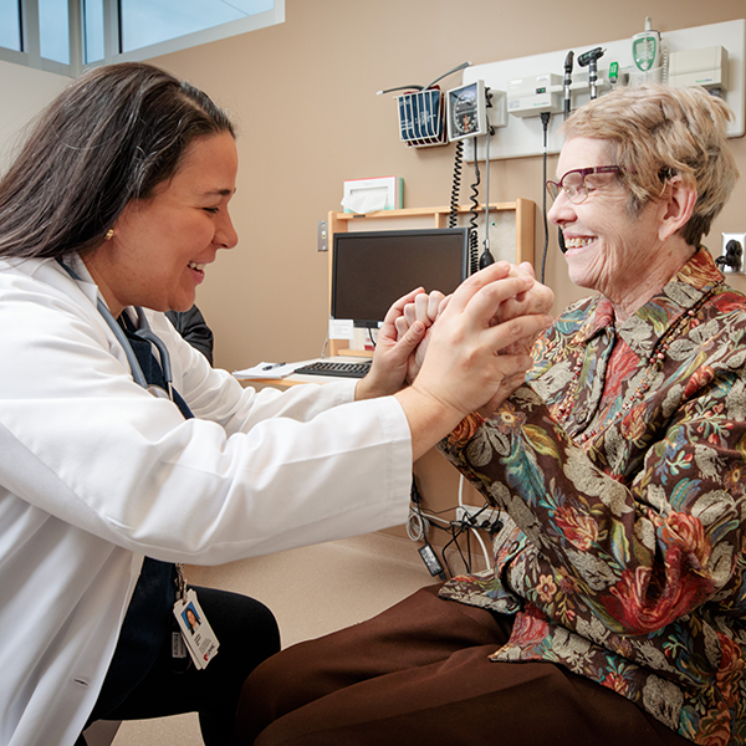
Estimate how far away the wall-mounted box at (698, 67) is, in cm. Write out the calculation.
Edge pixels: (668, 67), (728, 67)
True span ≈ 19.0 cm
Span in the image = 728 − 668 = 60 px
Focal length ≈ 620 px
Distance from the camera = focal length × true span / span in the image = 620 × 19.0 / 60 = 196.3 cm
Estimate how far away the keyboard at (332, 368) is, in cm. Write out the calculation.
Edge pixels: (295, 370), (370, 369)
True span ≈ 29.0 cm
Span in the image = √((370 − 295)² + (370 − 369)²) = 75 px
Distance from the camera = focal length × true span / span in the image = 620 × 29.0 / 75 = 239.7 cm
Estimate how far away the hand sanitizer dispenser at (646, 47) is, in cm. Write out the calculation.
Edge pixels: (647, 17), (647, 81)
True span ≈ 21.1 cm
Span in the image = 81 − 17 = 64 px
Distance from the camera = focal length × true span / span in the image = 620 × 21.1 / 64 = 204.4 cm
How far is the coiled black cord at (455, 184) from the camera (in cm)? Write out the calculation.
Edge pixels: (460, 140), (452, 227)
True span ≈ 35.9 cm
Span in the image = √((460 − 452)² + (227 − 140)²) = 87 px
Distance from the camera = focal length × true span / span in the image = 620 × 35.9 / 87 = 255.8 cm
